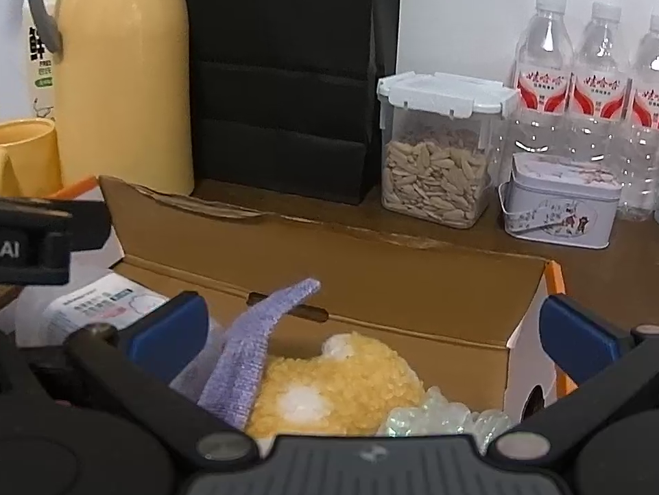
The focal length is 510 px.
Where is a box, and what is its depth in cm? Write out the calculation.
Position in the image: (444, 124)
Edges: (384, 140), (500, 158)
Size in the image = √((500 - 384)² + (158 - 140)²) = 117 px
Real size ≈ 10.9 cm
Distance = focal length × real size / size in the image = 510 × 10.9 / 117 = 47.5 cm
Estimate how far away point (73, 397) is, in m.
0.075
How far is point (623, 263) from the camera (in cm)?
42.5
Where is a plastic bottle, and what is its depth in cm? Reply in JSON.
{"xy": [657, 75], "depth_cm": 46.6}
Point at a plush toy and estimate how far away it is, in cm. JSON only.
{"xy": [345, 390], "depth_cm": 19.8}
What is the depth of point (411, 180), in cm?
47.6
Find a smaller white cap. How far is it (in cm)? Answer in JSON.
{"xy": [547, 3], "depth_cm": 48.5}
